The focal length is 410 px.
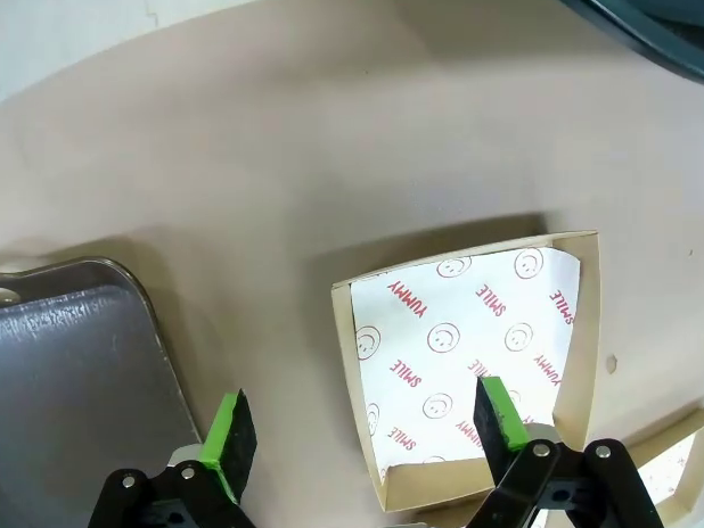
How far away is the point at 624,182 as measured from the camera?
7.84 inches

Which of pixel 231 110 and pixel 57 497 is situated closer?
pixel 231 110

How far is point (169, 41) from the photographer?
0.170 metres

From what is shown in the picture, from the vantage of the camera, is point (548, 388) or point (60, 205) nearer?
point (60, 205)

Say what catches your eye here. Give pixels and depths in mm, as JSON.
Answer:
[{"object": "empty paper-lined box", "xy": [468, 352], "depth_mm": 217}]

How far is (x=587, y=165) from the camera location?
0.196m

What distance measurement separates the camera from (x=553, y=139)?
192 millimetres

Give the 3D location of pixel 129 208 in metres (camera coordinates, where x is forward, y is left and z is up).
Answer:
(0.188, 0.113, 0.028)

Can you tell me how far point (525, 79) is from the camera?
0.603ft

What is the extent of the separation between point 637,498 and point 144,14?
0.875ft

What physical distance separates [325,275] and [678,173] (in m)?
0.230

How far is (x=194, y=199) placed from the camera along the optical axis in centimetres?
18.9

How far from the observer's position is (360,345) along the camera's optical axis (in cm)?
21.2

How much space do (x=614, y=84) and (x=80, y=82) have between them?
0.963ft

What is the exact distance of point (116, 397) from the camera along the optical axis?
8.26 inches

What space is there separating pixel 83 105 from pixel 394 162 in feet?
0.544

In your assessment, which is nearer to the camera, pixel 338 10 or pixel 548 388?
pixel 338 10

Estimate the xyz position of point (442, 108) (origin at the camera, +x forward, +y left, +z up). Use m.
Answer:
(0.186, -0.043, 0.075)
